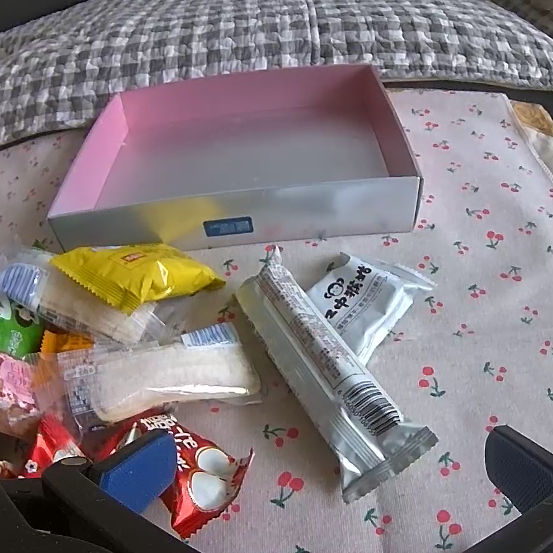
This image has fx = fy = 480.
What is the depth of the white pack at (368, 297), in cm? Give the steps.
Physical size ≈ 4.8 cm
Endpoints: (334, 267), (397, 322)
Size in the image = √((397 − 334)² + (322 − 267)²) = 84 px
Depth = focal length × physical size ÷ size in the image = 480 × 4.8 ÷ 84 = 27.4 cm
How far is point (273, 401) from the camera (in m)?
0.240
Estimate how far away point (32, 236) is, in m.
0.339
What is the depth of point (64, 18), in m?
0.632
